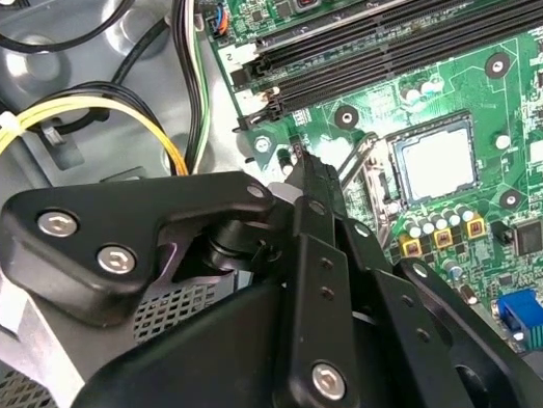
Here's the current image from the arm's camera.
Query: Tell me the distance from the viewpoint to the cpu seen at (436, 157). Round it. Use a full sentence.
Result: The depth of the cpu seen at (436, 157) is 0.21 m.
Query: Which of point (195, 211) and point (397, 26) is at the front, depth-wise? Use a full sentence.
Result: For point (195, 211) versus point (397, 26), closer to the camera is point (195, 211).
Query: please estimate depth for point (22, 60)
Round it. Use a full sentence.
Result: Point (22, 60) lies at roughly 0.20 m from the camera.
Query: Which sits closer to the camera, point (1, 145) or point (374, 96), in this frame? Use a full sentence.
Result: Comparing how far point (1, 145) and point (374, 96) are from the camera, the nearer is point (1, 145).
Query: How far from the camera would you say point (471, 280) is? Round it. Use a full sentence.
Result: The camera depth at point (471, 280) is 0.25 m.
